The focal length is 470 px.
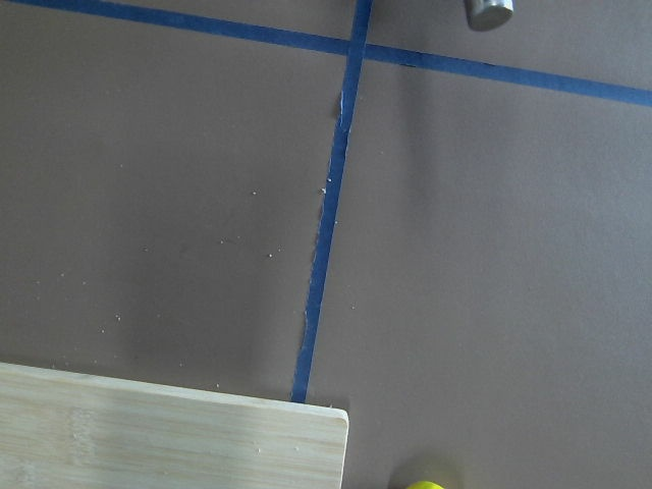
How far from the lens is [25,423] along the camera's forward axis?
307mm

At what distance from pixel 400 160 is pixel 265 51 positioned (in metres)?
0.12

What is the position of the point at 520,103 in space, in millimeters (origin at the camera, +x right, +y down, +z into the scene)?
(129, -94, 316)

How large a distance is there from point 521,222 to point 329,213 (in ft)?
0.42

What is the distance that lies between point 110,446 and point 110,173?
0.18 metres

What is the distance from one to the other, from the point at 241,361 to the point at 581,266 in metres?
0.24

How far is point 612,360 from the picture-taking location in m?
0.32

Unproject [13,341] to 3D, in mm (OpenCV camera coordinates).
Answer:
(-214, 68, 321)

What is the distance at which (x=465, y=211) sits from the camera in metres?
0.32

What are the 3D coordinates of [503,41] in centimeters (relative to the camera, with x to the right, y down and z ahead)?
(11.8, -13.5, 31.4)

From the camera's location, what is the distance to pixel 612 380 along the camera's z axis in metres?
0.32

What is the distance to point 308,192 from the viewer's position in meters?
0.32

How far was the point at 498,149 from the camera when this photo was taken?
0.32 meters

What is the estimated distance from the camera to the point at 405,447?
323 mm

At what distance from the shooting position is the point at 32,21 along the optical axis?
315 millimetres

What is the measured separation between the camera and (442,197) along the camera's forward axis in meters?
0.32

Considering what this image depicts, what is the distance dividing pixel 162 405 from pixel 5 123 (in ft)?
0.71

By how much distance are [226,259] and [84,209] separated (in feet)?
0.34
